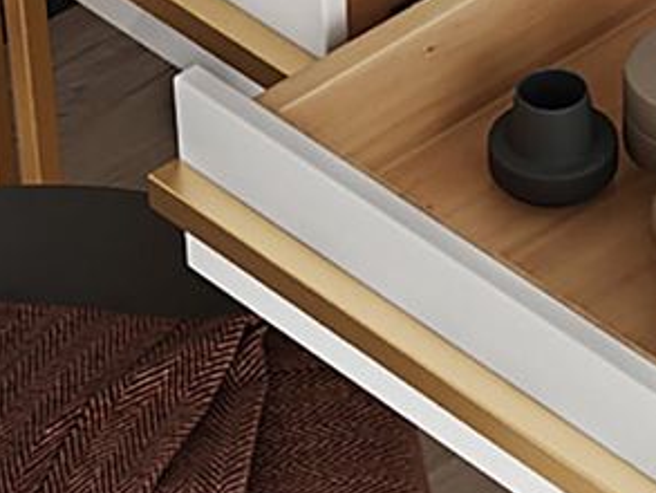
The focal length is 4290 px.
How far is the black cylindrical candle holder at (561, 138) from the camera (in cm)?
220.5
